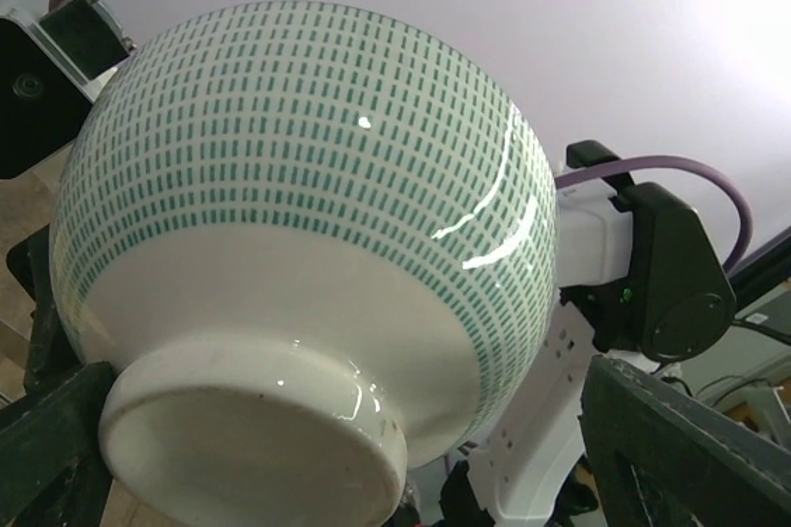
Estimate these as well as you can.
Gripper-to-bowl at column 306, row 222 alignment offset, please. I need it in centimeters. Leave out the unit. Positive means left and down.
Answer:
[+0.6, -3.6]
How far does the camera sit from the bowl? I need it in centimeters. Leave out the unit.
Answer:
7.7
